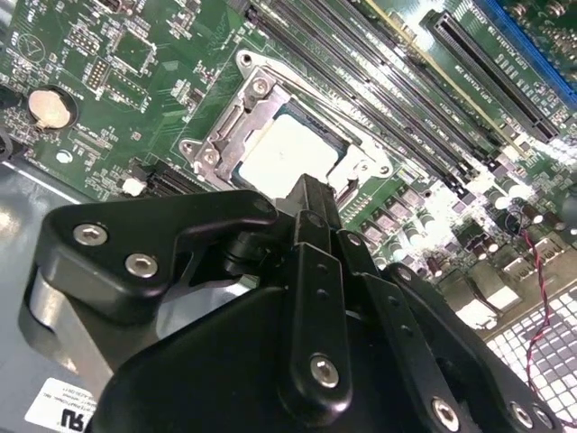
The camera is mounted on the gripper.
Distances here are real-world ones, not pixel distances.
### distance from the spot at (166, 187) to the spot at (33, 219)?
Approximately 67mm.

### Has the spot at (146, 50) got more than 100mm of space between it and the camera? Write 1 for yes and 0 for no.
1

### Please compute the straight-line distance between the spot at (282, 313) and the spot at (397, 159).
Approximately 145mm.

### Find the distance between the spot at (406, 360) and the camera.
Approximately 73mm.

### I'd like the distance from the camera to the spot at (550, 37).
Approximately 143mm.

